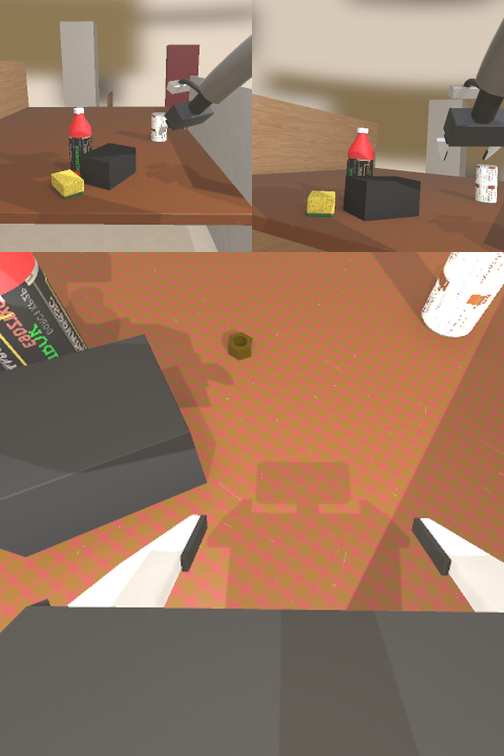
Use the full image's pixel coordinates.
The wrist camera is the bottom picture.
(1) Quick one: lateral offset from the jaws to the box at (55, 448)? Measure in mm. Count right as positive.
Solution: -154
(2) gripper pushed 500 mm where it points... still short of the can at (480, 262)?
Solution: no
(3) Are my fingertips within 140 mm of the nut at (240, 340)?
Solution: no
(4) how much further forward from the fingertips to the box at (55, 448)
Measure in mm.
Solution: 79
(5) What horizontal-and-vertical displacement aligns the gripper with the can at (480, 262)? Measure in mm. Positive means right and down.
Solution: +187, -141
